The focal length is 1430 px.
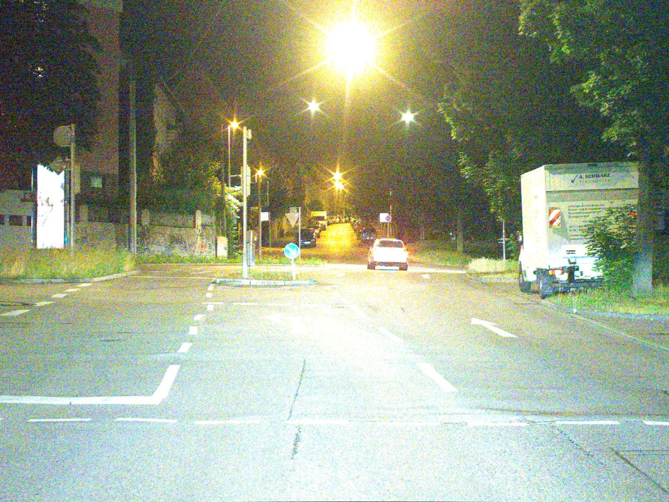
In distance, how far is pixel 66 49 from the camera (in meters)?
50.5

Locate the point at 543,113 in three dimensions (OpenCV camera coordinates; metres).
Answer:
(6.18, -4.05, 42.32)

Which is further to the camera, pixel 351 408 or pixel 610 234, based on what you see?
pixel 610 234

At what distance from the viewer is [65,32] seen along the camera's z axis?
50.8 meters

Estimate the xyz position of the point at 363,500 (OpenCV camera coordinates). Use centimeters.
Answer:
(17, 142, 820)

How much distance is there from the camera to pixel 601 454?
10004 millimetres

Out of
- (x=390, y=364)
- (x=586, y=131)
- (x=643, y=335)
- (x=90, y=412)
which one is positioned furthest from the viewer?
(x=586, y=131)

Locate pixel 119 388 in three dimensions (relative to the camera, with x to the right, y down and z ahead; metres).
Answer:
(-2.07, 1.32, 13.84)

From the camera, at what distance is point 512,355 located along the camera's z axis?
18159mm

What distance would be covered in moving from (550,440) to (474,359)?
658 centimetres

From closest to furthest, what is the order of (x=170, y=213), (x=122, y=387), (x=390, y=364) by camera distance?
(x=122, y=387) → (x=390, y=364) → (x=170, y=213)

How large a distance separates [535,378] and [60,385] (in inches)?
198

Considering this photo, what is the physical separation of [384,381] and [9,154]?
36.2m

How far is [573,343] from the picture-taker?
20.5 metres

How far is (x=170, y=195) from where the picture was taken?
71.6m

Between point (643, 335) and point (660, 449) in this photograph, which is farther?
point (643, 335)

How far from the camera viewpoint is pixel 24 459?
971cm

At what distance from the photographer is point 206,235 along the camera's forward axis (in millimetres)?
72904

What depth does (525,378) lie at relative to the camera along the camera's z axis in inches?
604

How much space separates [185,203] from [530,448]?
6262 cm

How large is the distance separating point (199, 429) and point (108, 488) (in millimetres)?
2547

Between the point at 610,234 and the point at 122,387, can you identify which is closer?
the point at 122,387

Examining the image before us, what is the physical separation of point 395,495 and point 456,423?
3226 millimetres
